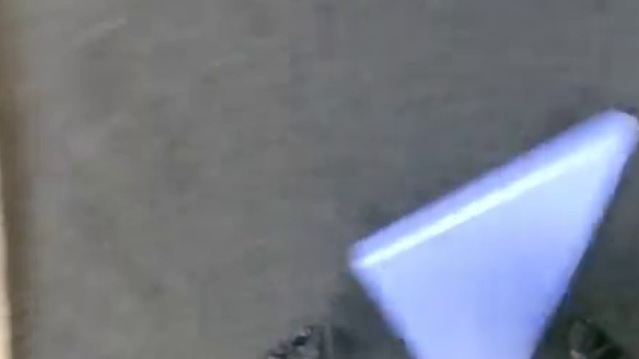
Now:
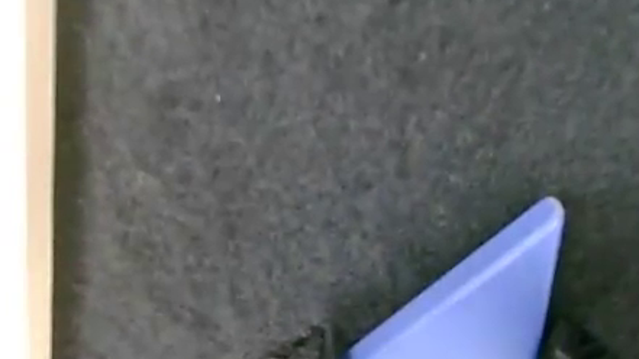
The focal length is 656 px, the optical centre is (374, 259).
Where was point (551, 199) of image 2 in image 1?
moved
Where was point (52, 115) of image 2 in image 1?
out of view
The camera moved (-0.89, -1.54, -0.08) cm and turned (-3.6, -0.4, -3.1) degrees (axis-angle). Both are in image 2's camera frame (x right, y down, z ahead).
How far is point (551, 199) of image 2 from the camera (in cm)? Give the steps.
Match in image 1: it moved, so can't triangulate
Depth by eye ≈ 10.6 cm
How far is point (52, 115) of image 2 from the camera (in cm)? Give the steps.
Match in image 1: out of view, so can't triangulate
Depth by eye ≈ 10.4 cm
